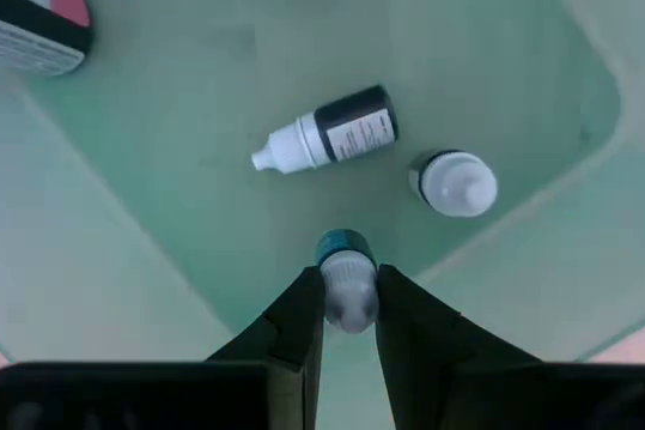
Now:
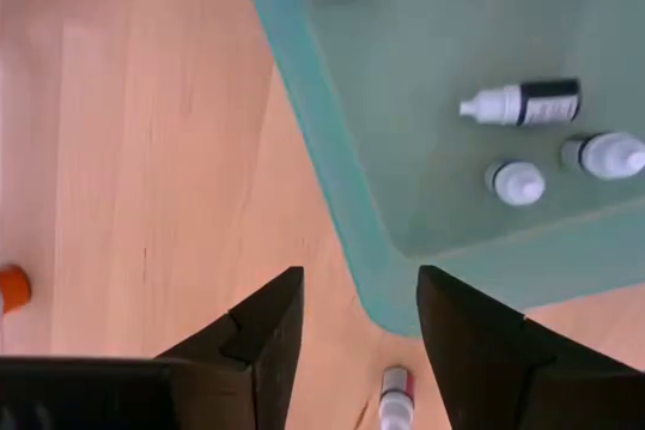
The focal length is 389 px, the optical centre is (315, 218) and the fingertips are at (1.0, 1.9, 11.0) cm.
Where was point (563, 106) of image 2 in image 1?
[373, 125]
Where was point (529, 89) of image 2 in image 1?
[324, 114]
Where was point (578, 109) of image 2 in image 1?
[395, 125]
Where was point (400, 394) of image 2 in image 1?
out of view
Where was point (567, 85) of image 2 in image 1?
[370, 96]
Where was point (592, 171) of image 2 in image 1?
[439, 211]
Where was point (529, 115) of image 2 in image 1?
[337, 148]
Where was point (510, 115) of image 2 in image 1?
[315, 155]
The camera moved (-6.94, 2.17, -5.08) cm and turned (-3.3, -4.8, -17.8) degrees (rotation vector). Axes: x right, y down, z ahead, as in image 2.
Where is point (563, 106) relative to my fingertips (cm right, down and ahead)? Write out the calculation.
Match in image 1: (373, 125)
Lens distortion: small
Corrected for the turn = (373, 125) rotated by (3.3, 4.8, 17.8) degrees = (438, 127)
Shift in x = 438 - 563 = -125 px
Pixels from centre = 438 - 315 = 123 px
Depth = (focal length * move right - pixels from centre * move ahead) / shift = (389 * (-6.94) - 123 * (-5.08)) / (-125) = (-2699.66 - (-624.84)) / (-125) = -2074.82 / (-125) = 16.6 cm
Right of the camera: about 10.7 cm
Down from the camera: about -4.9 cm
From the fingertips = (right, down, depth) - fingertips = (10.7, -4.9, 16.6) - (1.0, 1.9, 11.0) = (9.7, -6.8, 5.6) cm
Would closing now pinch that exact spot? no
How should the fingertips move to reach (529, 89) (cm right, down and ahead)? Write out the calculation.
Match in image 1: (324, 114)
Lens distortion: small
Corrected for the turn = (324, 114) rotated by (3.3, 4.8, 17.8) degrees = (392, 102)
Shift in x = 392 - 529 = -137 px
Pixels from centre = 392 - 315 = 77 px
Depth = (focal length * move right - pixels from centre * move ahead) / shift = (389 * (-6.94) - 77 * (-5.08)) / (-137) = (-2699.66 - (-391.16)) / (-137) = -2308.5 / (-137) = 16.9 cm
Right of the camera = (x - centre x) * depth / focal length = (529 - 315) * 16.9 / 389 = 9.3 cm
Down from the camera = (y - centre y) * depth / focal length = (89 - 218) * 16.9 / 389 = -5.6 cm
From the fingertips = (right, down, depth) - fingertips = (9.3, -5.6, 16.9) - (1.0, 1.9, 11.0) = (8.3, -7.5, 5.9) cm
Would closing now pinch that exact spot? no
